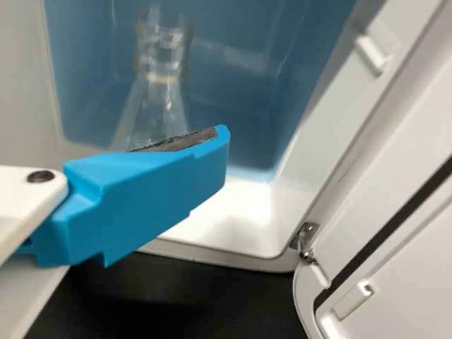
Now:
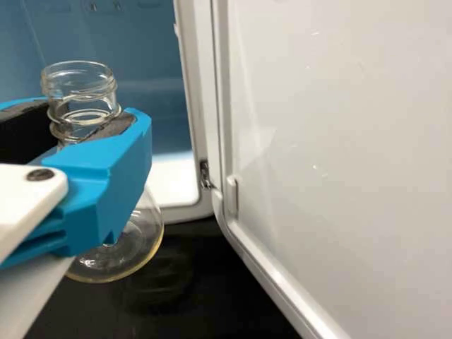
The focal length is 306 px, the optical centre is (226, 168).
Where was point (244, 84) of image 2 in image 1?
out of view
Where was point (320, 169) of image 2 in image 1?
out of view
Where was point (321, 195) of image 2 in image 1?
out of view
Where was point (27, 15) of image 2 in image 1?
out of view
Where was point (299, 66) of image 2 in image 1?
out of view
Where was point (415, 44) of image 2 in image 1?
out of view
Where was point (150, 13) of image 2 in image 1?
out of view
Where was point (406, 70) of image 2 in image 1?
out of view
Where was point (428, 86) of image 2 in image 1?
out of view
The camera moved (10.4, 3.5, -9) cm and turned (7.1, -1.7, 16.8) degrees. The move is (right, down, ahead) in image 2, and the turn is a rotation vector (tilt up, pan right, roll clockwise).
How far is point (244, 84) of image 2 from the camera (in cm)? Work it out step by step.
In image 1: out of view, so can't triangulate
Depth: about 20.6 cm
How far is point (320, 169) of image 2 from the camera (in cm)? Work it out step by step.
In image 1: out of view, so can't triangulate
Depth: about 16.8 cm
